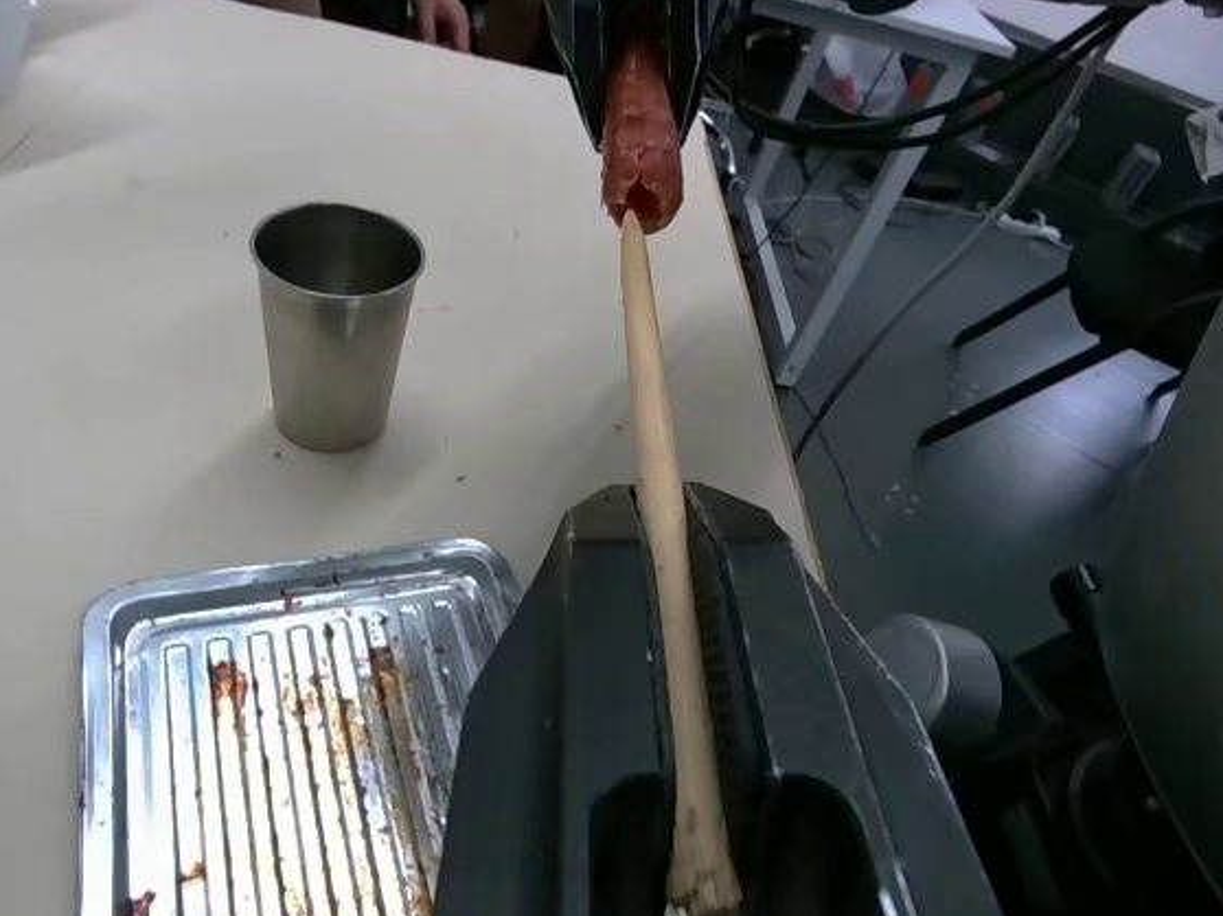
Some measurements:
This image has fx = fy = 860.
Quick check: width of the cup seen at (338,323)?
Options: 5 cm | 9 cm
5 cm
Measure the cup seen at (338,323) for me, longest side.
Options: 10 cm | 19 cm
10 cm
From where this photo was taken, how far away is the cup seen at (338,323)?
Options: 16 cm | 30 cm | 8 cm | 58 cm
30 cm
